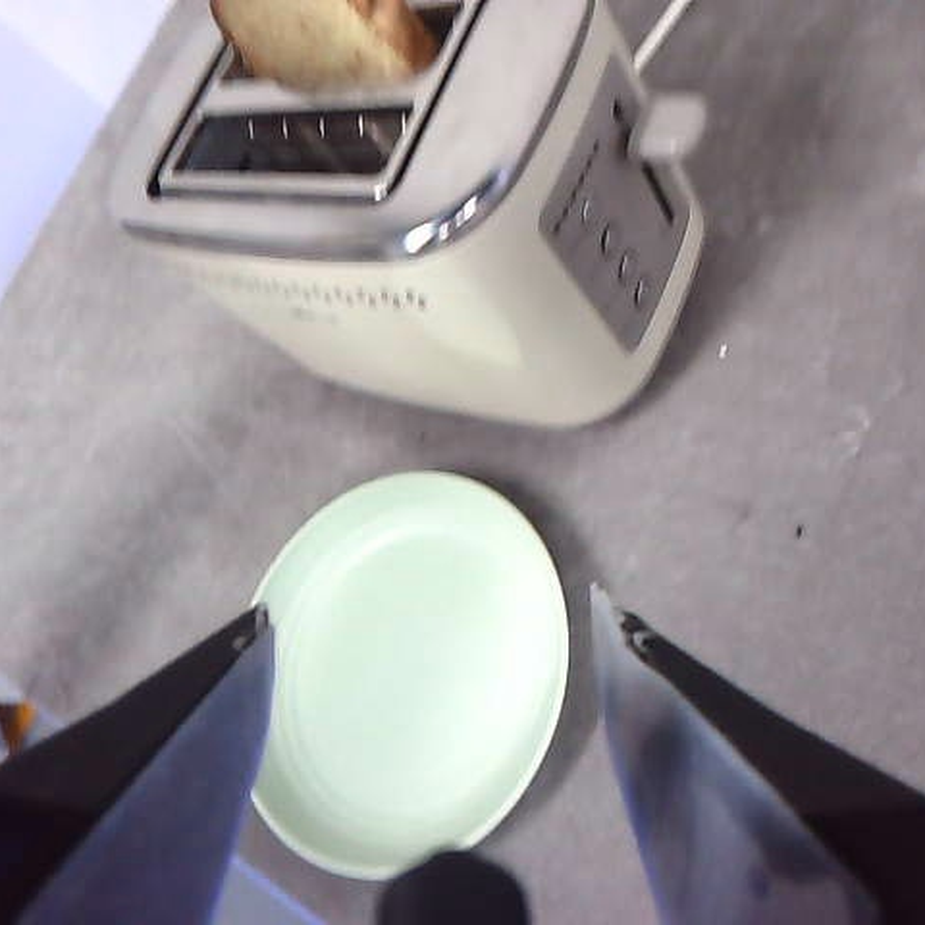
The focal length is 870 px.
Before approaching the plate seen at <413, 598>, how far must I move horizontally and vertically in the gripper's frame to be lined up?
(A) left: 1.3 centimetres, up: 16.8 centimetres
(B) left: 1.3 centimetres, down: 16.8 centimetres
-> B
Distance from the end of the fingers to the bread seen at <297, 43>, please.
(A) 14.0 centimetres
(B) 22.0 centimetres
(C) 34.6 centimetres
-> C
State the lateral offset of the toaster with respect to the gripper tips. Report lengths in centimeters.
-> right: 0.8 centimetres
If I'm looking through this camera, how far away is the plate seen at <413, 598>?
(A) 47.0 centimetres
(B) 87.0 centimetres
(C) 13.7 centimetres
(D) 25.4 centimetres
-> A
